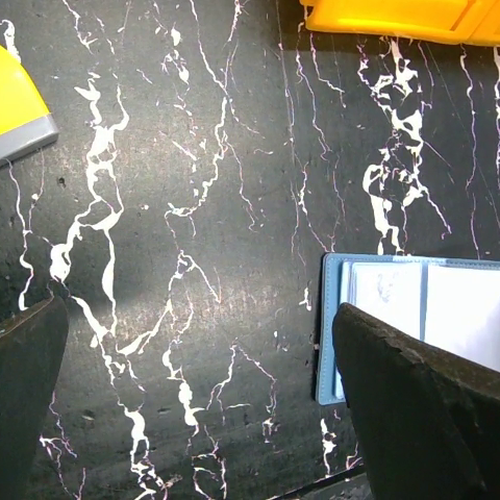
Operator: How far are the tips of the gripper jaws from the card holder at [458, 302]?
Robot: roughly 256 millimetres
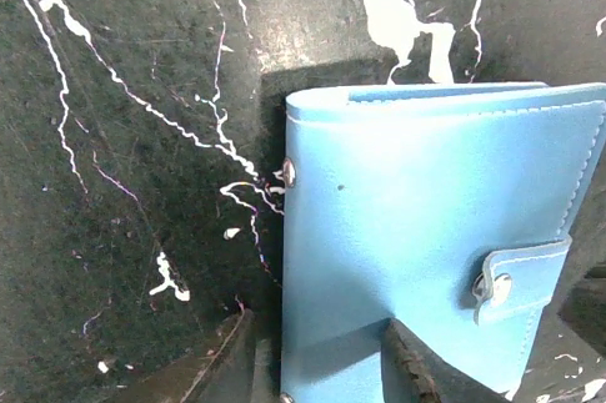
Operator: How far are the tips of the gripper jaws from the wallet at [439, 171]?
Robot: roughly 55 millimetres
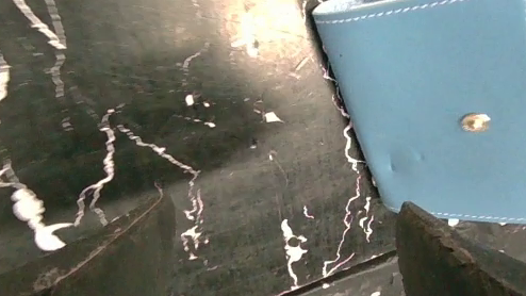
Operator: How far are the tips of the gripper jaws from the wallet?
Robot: roughly 76 millimetres
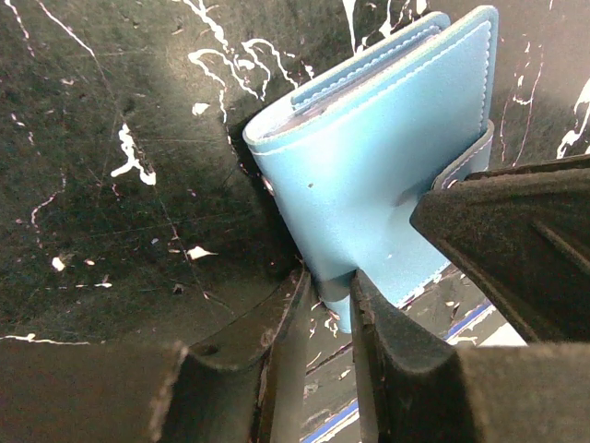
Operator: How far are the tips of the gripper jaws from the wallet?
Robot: roughly 61 millimetres
